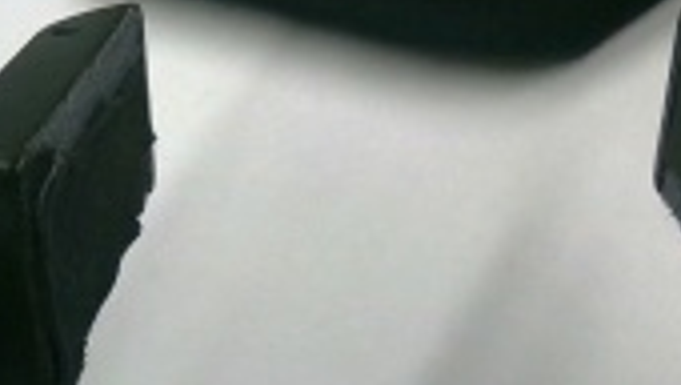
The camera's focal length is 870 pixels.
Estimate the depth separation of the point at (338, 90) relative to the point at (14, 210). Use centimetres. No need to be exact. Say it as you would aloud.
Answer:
Eleven centimetres
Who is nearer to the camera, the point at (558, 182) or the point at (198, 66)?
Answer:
The point at (558, 182)
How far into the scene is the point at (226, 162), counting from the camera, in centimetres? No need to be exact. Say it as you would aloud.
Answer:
Eighteen centimetres
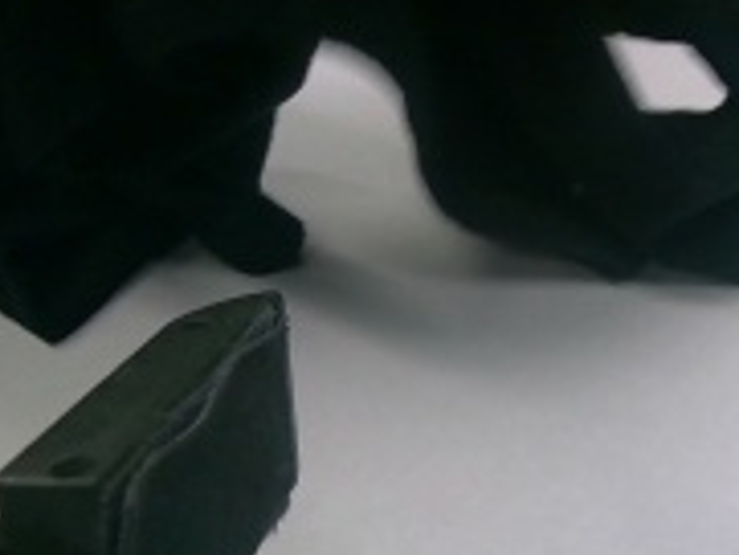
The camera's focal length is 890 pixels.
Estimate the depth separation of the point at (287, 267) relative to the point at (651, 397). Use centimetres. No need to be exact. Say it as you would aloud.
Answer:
Six centimetres
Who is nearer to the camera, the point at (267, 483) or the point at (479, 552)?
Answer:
The point at (267, 483)
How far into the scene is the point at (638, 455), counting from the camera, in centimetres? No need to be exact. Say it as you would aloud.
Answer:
Twenty centimetres
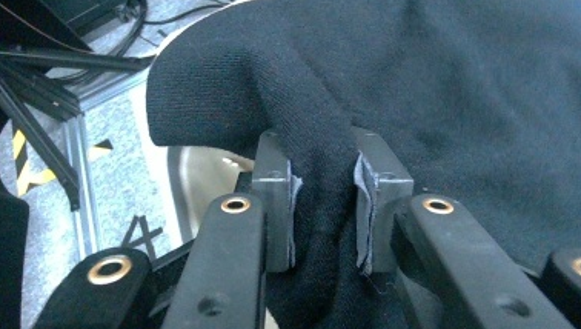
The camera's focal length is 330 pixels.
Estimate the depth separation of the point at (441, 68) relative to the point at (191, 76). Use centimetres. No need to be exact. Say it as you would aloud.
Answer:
Six centimetres
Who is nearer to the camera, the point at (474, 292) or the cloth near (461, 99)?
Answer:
The point at (474, 292)
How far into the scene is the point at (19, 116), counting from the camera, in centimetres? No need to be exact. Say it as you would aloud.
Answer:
Ninety-seven centimetres
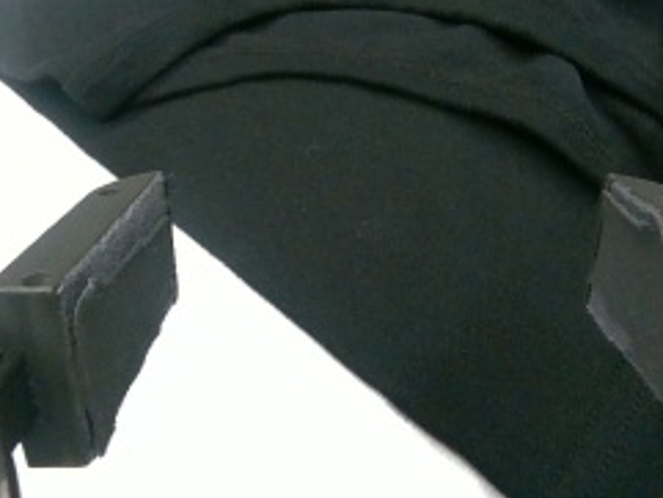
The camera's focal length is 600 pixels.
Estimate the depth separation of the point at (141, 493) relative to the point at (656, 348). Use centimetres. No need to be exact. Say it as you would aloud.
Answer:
Five centimetres
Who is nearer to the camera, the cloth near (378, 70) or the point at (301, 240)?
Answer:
The point at (301, 240)
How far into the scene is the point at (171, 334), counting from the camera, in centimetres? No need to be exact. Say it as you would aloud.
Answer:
Sixteen centimetres
